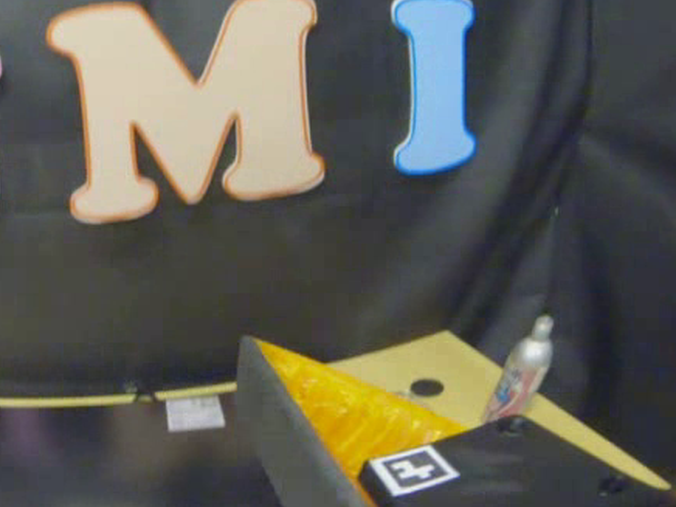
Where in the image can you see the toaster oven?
(113, 504)

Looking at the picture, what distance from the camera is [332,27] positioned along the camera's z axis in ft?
2.110

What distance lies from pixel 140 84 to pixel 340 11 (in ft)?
1.013

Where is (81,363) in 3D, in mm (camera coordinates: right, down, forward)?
(-361, 204, 679)

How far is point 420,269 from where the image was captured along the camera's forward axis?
85.9 centimetres

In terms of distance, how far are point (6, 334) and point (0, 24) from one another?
0.506m

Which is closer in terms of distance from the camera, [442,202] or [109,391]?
[109,391]

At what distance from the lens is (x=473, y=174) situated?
2.748 feet

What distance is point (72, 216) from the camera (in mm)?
586

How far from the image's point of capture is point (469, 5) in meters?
0.733

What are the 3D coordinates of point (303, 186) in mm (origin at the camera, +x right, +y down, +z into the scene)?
(-48, -105, 699)

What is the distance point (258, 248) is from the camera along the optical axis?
0.710 m

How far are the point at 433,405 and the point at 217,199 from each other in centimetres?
46.9

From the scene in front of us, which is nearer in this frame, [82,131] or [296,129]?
[82,131]

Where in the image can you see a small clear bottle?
[521, 368]

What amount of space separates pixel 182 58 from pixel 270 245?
12.51 inches

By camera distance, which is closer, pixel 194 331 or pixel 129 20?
pixel 129 20

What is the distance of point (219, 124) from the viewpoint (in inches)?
24.16

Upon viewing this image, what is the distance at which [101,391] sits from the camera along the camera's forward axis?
713mm
